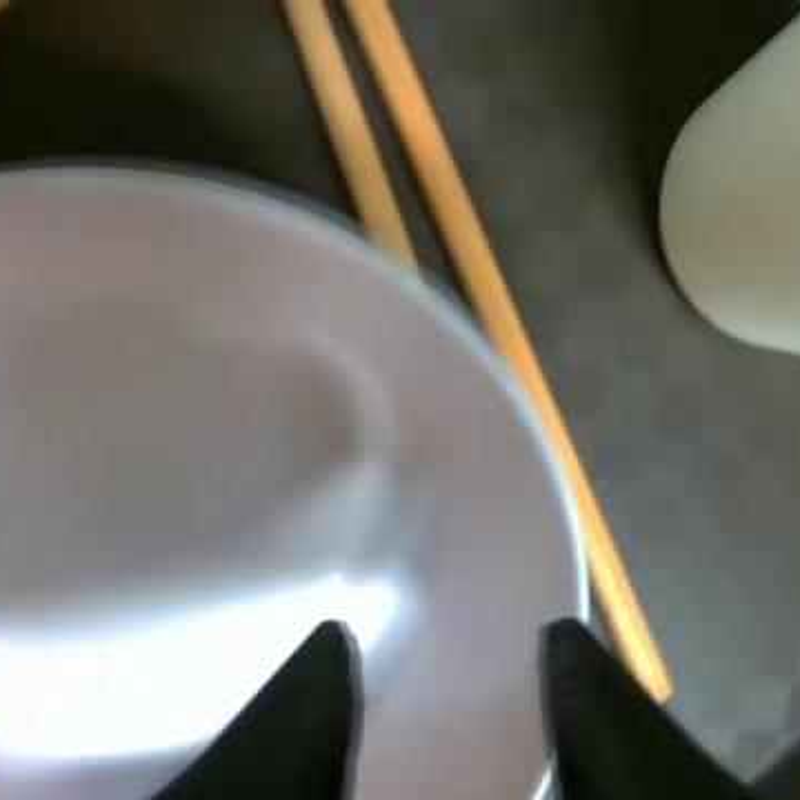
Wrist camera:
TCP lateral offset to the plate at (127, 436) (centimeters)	5.4 left
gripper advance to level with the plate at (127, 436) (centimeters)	3.9
